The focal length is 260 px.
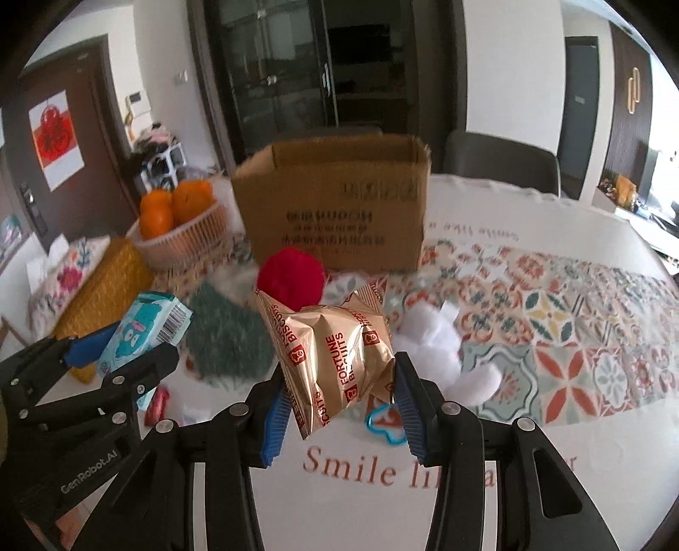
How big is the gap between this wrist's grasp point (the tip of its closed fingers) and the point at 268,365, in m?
0.15

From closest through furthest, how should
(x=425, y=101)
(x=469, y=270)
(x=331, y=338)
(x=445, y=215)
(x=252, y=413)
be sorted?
1. (x=252, y=413)
2. (x=331, y=338)
3. (x=469, y=270)
4. (x=445, y=215)
5. (x=425, y=101)

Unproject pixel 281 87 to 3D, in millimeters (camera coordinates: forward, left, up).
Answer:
(1184, 374, 1224)

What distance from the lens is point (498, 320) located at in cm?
27.4

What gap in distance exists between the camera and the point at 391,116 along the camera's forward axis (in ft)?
8.51

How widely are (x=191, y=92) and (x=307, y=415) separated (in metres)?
1.98

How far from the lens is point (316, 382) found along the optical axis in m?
0.09

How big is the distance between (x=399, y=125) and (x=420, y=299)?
10.334 feet

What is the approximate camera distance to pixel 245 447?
0.06 meters

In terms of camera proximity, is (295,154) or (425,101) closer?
(295,154)

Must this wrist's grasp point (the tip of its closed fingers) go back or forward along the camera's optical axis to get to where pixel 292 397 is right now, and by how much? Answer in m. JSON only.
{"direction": "back", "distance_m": 0.038}

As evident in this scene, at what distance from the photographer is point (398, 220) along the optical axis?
28.3 cm

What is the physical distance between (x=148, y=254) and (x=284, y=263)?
1.016ft

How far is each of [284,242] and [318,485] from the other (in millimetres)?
281

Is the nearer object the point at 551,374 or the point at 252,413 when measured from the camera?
the point at 252,413

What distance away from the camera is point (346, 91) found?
2691 mm

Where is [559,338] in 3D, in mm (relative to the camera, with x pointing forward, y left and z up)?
(240, -269, -59)

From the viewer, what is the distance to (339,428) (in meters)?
0.21

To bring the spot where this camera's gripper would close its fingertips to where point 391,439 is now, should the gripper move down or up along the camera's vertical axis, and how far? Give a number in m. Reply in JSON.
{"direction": "down", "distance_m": 0.092}

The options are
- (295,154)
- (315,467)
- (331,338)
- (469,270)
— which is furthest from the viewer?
(295,154)

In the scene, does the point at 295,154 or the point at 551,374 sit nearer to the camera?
the point at 551,374

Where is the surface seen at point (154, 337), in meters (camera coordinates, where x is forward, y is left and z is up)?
(0.117, 0.106, -0.026)

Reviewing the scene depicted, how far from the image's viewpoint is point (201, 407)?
0.763 ft

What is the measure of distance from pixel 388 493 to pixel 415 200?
284mm

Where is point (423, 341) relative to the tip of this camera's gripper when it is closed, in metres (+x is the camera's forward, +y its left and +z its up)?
(0.077, -0.065, -0.005)

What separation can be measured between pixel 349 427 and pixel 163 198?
0.57 metres

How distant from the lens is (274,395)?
0.08 meters
